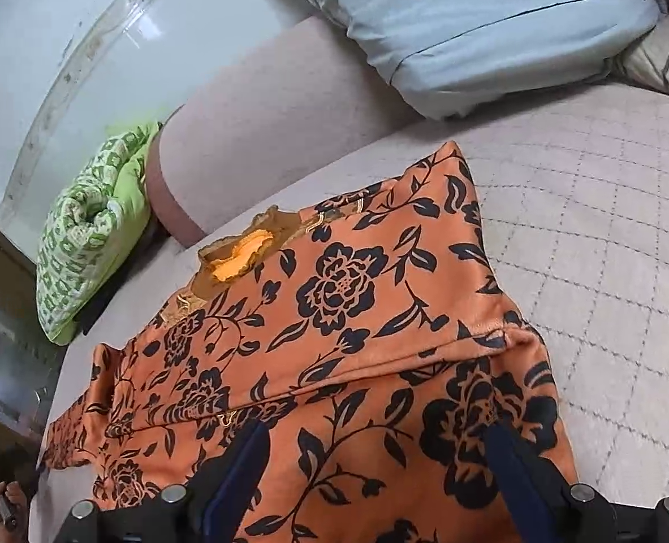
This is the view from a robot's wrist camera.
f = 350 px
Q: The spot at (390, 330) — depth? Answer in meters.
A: 0.201 meters
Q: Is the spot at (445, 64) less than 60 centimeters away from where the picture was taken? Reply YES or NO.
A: YES
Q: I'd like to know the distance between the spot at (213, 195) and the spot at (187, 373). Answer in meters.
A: 0.331 meters
